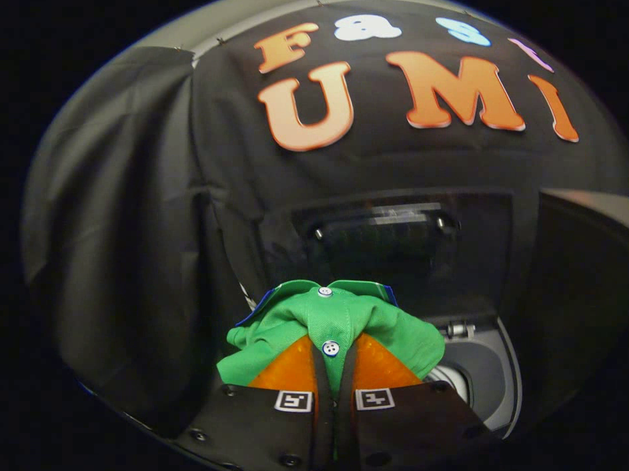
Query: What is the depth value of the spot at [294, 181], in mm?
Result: 649 mm.
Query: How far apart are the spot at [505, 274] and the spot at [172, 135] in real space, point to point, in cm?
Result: 123.3 cm.
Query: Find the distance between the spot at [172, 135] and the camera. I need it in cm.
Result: 54.1 cm.
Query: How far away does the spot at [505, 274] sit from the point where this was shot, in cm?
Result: 45.8 cm.
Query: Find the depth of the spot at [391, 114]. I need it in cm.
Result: 46.8 cm.
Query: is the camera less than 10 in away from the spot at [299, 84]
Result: No.
